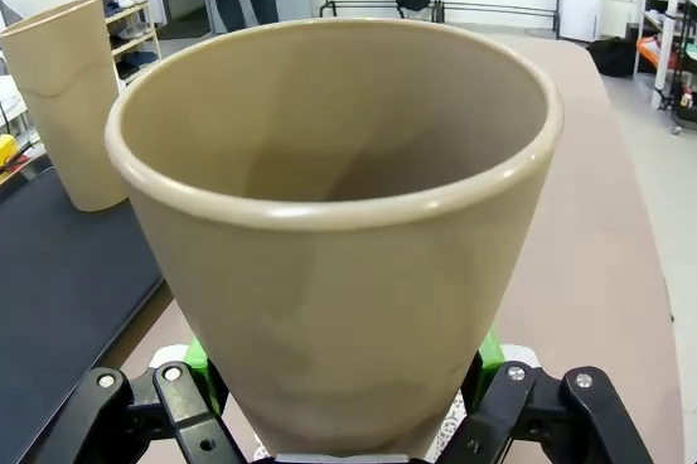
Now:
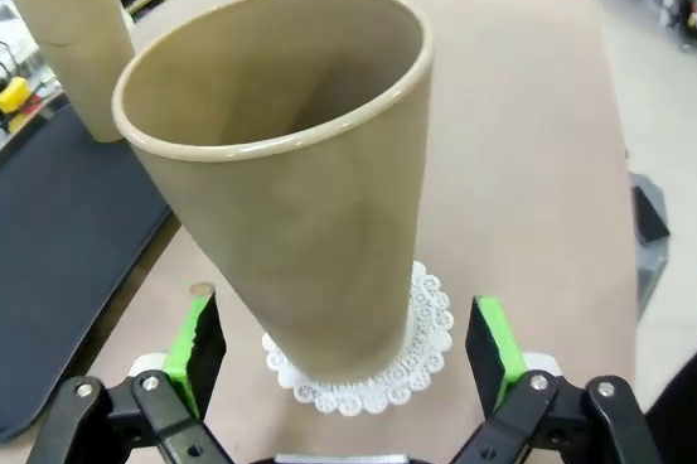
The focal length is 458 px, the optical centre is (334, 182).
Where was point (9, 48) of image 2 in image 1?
[0, 102]
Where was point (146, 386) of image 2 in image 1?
on the gripper
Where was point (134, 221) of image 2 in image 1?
[112, 301]
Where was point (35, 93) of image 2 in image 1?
[22, 153]
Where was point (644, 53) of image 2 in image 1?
[637, 137]
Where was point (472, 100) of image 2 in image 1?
hidden
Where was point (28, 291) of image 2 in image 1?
out of view
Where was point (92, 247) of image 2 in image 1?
[63, 326]
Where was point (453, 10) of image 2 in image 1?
hidden
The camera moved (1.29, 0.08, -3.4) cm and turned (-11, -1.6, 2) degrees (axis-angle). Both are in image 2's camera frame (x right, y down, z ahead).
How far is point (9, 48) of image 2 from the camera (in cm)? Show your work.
In image 1: (0, 102)
Lens distortion: too large to triangulate
Depth by eye ≈ 89.0 cm
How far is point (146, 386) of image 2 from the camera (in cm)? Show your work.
In image 1: it moves with the camera, so can't triangulate
Depth by eye ≈ 9.3 cm
